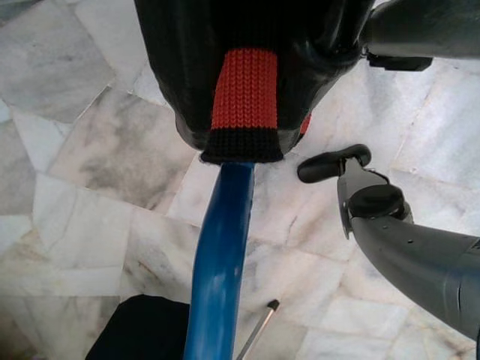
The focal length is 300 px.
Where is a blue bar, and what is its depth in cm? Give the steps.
Location: (217, 271)
Edges: (195, 258), (243, 265)
Size in pixels = √((243 − 195)² + (265 − 258)²) = 49 px
Actual size ≈ 1.2 cm
Depth = focal length × actual size ÷ size in pixels = 300 × 1.2 ÷ 49 = 7.3 cm
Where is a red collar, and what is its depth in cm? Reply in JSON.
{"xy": [244, 101], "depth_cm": 5.7}
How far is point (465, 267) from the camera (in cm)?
24.7
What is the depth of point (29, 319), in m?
1.01
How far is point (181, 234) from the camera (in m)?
0.87
